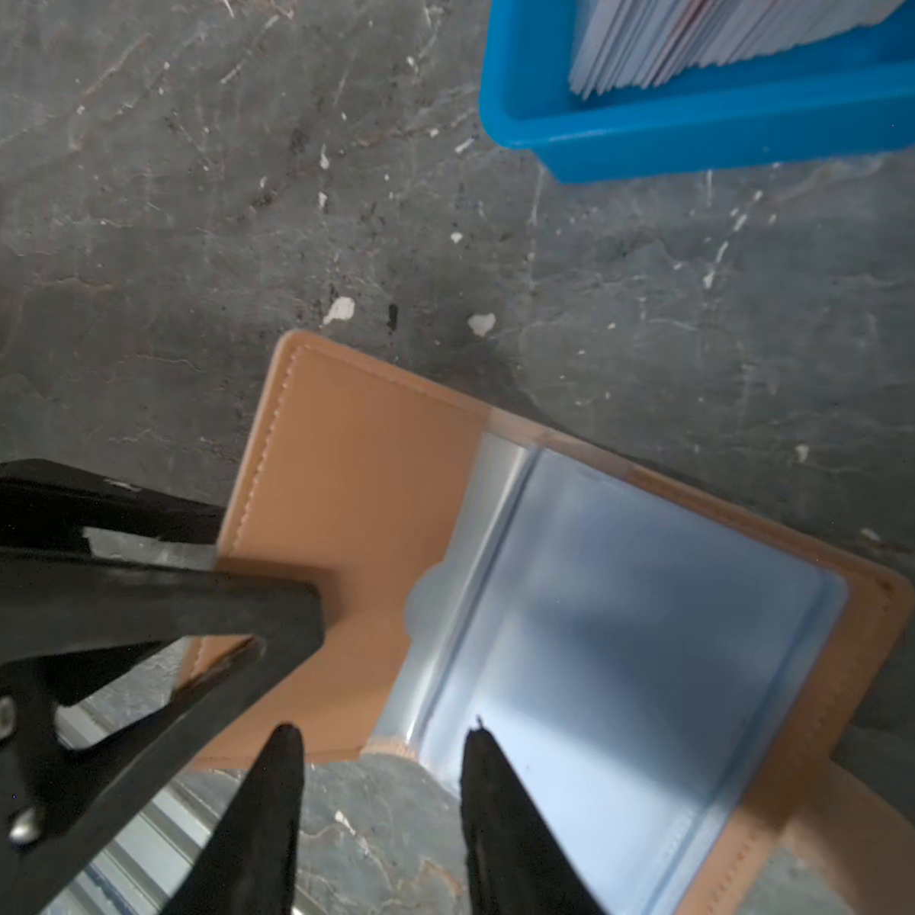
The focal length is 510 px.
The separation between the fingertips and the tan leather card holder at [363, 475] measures 6 centimetres.
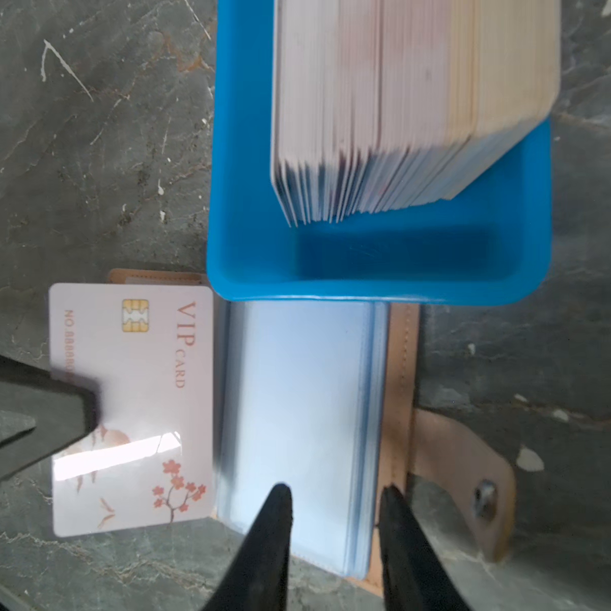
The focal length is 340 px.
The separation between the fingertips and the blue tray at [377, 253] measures 8 centimetres.
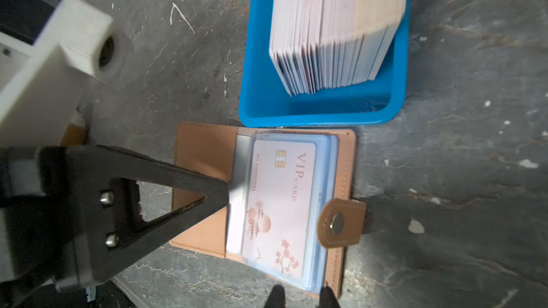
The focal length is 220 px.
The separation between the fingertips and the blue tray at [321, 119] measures 8 centimetres.
